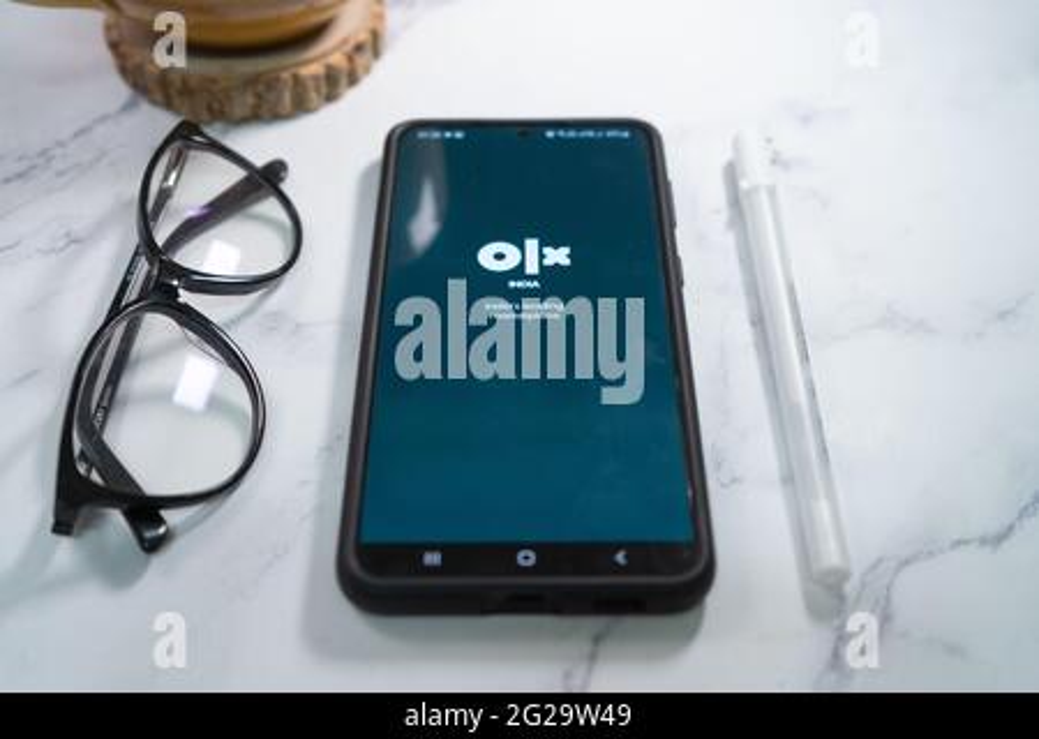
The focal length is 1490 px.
depth at the smartphone seen at (522, 379) = 0.38 m
lens-to-white stylus pen seen at (790, 366) distance = 0.39 m
sensor-to-eyeglasses seen at (169, 347) distance = 0.40 m
the point at (615, 285) depth from viewpoint = 0.40 m
